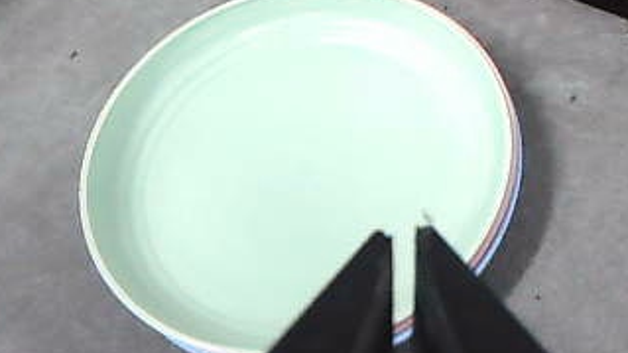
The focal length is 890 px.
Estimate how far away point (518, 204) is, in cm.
41.8
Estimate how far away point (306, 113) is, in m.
0.462
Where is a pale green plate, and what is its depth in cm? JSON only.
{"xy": [312, 117], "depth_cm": 46.1}
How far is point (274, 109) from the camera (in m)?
0.467
